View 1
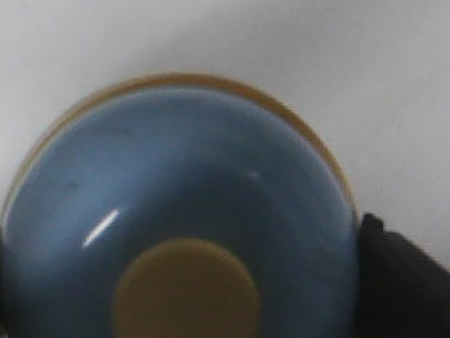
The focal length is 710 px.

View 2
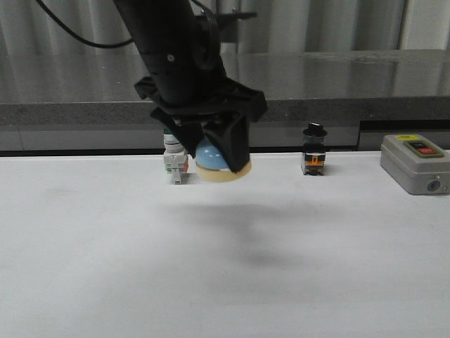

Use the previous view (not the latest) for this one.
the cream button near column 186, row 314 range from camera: 9.5 centimeters
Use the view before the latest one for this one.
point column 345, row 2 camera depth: 20.7 centimeters
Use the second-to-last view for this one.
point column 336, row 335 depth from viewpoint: 10.7 centimeters
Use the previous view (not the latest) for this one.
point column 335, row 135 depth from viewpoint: 20.8 centimeters
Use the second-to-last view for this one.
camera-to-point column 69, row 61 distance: 20.0 centimeters
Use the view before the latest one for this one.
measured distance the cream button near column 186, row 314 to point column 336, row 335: 2.5 centimeters
